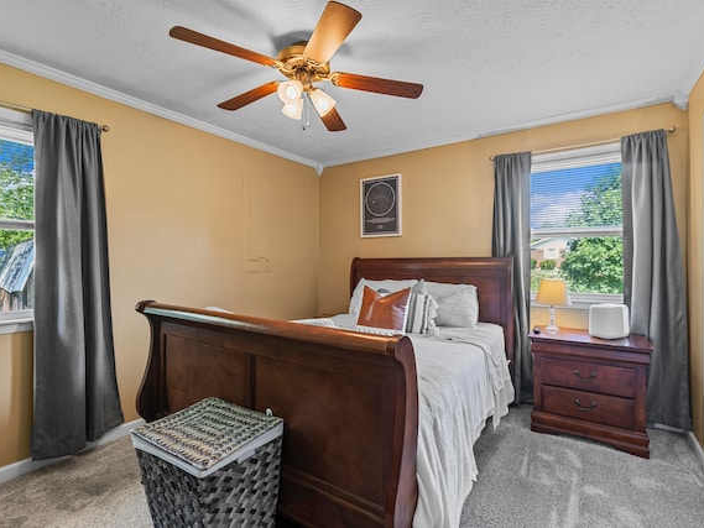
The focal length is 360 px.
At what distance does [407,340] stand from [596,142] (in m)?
2.74

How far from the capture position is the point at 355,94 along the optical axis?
267 cm

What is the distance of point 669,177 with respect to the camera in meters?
2.58

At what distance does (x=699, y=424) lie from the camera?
2.29m

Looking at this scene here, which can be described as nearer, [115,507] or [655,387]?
[115,507]

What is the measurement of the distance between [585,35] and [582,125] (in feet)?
4.07

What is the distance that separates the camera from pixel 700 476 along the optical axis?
203 cm

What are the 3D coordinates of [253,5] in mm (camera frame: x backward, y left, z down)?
(-1753, 473, -1238)

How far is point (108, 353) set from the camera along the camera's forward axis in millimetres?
2573

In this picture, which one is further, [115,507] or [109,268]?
[109,268]

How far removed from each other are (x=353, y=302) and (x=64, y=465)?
2.41 metres

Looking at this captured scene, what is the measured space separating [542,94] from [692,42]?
0.83 meters

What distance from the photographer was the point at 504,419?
288cm

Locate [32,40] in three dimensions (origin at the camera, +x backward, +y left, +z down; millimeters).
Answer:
(-2059, 1762, -1238)

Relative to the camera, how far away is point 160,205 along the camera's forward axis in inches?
116

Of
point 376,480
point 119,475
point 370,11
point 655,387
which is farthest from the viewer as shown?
point 655,387

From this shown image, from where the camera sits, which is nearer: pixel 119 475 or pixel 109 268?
pixel 119 475

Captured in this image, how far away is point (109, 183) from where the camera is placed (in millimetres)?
2656

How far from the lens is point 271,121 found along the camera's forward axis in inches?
126

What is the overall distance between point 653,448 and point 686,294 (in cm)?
108

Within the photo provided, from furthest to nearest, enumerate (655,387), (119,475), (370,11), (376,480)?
(655,387) > (119,475) > (370,11) > (376,480)

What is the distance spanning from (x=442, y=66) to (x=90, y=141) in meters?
2.38

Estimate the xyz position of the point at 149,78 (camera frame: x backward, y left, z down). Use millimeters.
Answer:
(-2467, 1354, -1240)
